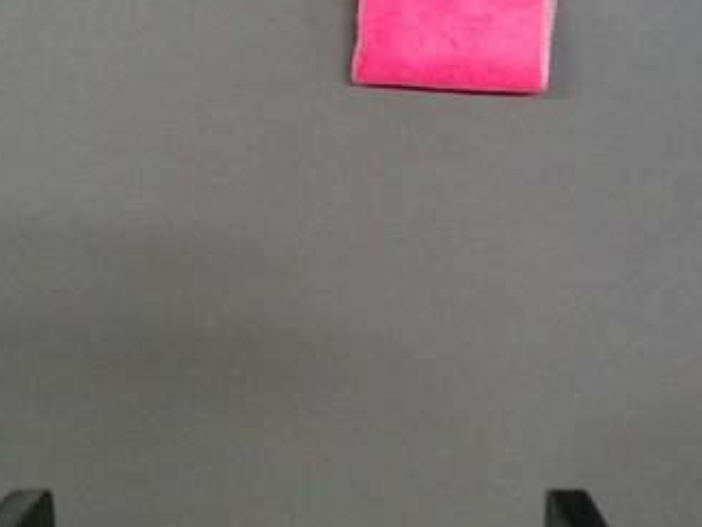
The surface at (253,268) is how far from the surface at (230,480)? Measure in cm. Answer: about 16.2 cm
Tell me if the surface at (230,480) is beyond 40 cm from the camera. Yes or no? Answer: yes
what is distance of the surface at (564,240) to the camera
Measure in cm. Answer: about 55.2 cm
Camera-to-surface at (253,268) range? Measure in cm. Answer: about 57.3 cm
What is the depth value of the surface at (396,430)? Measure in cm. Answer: about 59.6 cm
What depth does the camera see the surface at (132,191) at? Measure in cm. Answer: about 56.6 cm
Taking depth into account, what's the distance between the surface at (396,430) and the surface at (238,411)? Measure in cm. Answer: about 11.3 cm
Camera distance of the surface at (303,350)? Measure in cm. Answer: about 58.6 cm
